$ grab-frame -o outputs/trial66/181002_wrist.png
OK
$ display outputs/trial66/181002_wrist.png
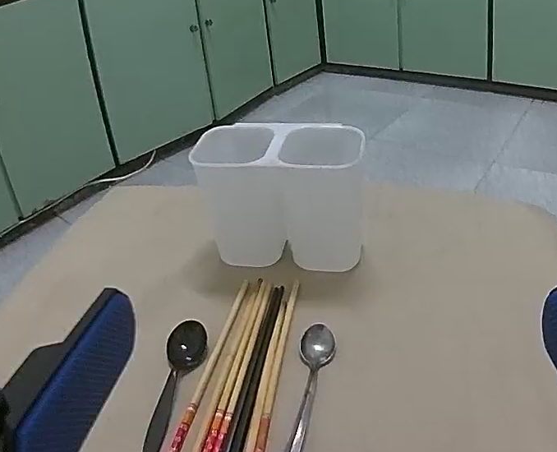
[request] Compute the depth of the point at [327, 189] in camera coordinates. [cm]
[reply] About 41.9 centimetres.
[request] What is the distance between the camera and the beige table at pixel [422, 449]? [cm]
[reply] About 30.8 centimetres.
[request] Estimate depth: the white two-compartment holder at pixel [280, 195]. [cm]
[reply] About 44.4 centimetres.
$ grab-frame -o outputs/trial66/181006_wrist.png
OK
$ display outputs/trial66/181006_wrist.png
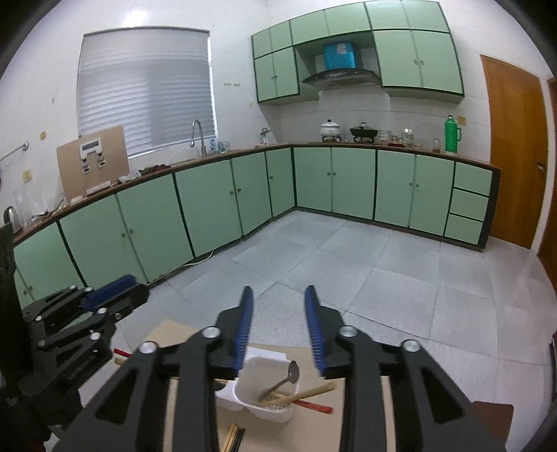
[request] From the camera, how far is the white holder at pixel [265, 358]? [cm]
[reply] About 24.1 centimetres.
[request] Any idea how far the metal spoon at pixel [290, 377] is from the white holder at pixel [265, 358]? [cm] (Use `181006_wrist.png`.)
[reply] About 4.4 centimetres.
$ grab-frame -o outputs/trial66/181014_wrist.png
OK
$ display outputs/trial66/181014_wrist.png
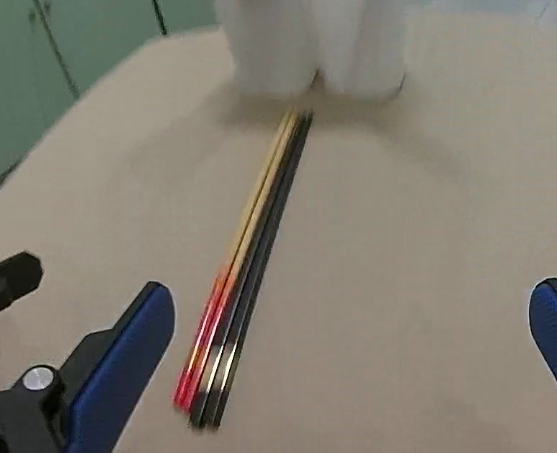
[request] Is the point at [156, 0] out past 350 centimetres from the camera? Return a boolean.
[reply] False
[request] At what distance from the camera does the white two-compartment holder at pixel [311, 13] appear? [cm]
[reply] About 29.8 centimetres.
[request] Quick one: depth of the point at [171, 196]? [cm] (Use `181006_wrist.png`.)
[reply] About 133.8 centimetres.
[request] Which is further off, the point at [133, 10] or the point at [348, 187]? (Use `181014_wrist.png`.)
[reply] The point at [133, 10].
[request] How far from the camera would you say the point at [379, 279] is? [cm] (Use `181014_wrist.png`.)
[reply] About 22.6 centimetres.
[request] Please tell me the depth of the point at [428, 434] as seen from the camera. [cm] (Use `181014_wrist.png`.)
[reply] About 16.6 centimetres.
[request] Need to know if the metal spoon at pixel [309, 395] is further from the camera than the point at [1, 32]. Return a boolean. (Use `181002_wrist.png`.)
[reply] False
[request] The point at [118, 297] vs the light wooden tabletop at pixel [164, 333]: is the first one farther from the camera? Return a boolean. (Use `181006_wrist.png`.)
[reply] False
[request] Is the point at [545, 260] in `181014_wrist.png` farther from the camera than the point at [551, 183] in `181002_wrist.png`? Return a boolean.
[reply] False
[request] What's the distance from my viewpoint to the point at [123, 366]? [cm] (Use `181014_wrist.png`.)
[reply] About 8.8 centimetres.
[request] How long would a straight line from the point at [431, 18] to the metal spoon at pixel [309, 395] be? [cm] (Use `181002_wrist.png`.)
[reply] About 221.5 centimetres.
